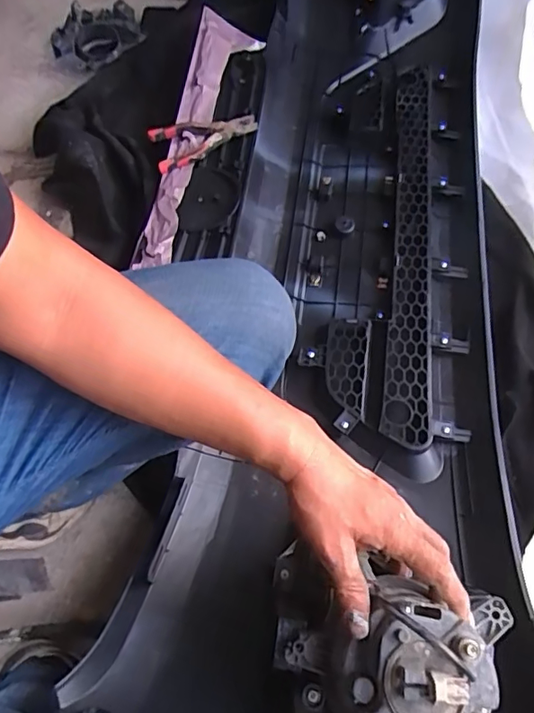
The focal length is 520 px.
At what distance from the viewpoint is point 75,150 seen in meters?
0.947

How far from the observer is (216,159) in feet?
3.100

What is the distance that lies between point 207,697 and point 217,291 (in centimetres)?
38.8

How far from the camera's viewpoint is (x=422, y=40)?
105.8 cm

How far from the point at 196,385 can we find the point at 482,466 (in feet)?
1.477

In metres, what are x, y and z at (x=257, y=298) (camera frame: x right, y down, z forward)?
(-0.009, -0.055, 0.488)

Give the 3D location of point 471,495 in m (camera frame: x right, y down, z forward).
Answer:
(0.260, 0.177, 0.656)

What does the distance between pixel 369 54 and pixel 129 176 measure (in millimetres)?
613

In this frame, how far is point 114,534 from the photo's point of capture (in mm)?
733

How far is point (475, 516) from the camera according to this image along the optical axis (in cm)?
63.6

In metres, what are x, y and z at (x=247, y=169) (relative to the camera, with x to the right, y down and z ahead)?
(-0.034, -0.329, 0.908)

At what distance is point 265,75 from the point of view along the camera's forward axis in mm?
1048

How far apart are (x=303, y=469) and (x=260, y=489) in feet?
0.939

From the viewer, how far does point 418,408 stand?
713 mm

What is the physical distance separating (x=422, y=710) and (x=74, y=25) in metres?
1.538

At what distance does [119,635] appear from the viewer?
0.515 meters

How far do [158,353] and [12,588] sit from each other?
239mm

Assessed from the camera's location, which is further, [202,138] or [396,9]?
[396,9]

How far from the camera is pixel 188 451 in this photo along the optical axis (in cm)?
66.9

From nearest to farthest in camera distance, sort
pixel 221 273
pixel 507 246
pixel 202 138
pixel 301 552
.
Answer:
pixel 221 273 < pixel 301 552 < pixel 507 246 < pixel 202 138

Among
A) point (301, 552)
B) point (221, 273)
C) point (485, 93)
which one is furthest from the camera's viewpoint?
point (485, 93)
